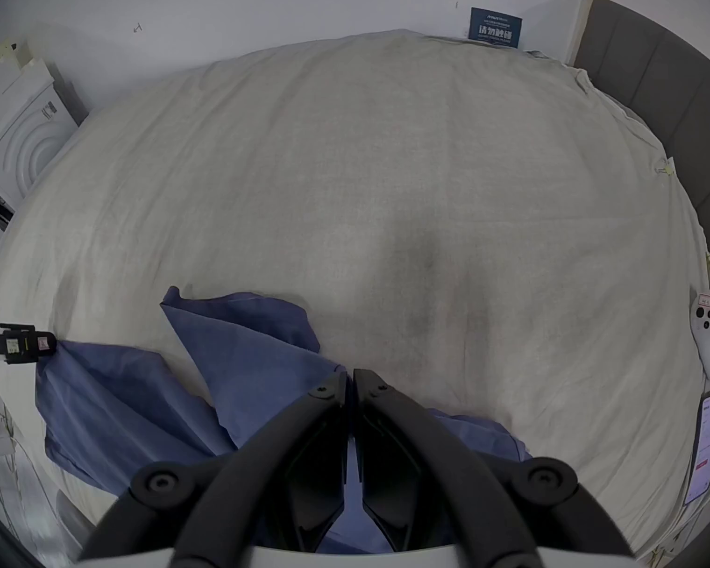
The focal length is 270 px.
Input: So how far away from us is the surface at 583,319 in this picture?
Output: 7 inches
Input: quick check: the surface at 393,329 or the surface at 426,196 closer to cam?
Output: the surface at 393,329
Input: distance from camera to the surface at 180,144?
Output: 14 inches
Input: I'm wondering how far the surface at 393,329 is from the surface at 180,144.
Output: 18 inches
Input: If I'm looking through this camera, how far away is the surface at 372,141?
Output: 12 inches
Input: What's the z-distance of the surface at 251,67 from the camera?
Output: 19 inches
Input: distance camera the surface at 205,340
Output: 8 inches
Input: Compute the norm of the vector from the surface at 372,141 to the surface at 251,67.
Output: 20 inches
